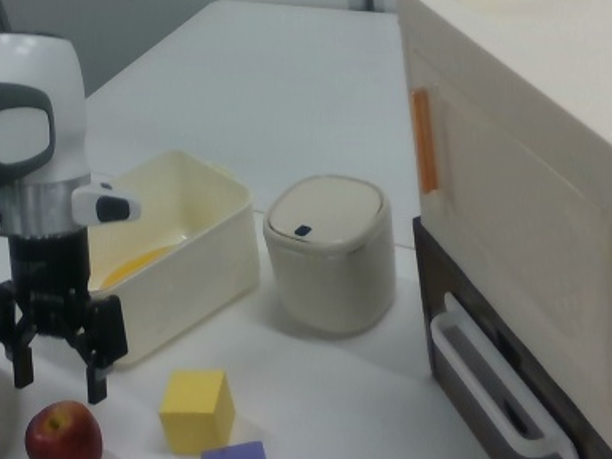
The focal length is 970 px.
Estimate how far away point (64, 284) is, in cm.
88.9
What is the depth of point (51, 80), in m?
0.85
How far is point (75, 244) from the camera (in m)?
0.89
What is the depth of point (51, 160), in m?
0.86
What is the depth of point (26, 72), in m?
0.83
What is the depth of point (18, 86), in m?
0.82
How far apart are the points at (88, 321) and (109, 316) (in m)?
0.04
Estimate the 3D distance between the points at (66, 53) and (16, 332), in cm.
27.7
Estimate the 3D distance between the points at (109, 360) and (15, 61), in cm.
28.4
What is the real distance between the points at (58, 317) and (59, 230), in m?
0.09
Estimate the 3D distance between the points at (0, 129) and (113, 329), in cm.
22.4
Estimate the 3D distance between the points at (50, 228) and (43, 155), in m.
0.07
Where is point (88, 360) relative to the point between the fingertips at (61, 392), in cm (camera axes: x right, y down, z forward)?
3.1, -3.9, -4.5
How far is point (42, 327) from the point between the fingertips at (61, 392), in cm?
7.1
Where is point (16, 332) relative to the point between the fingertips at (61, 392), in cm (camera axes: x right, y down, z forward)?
-4.2, -6.0, -0.8
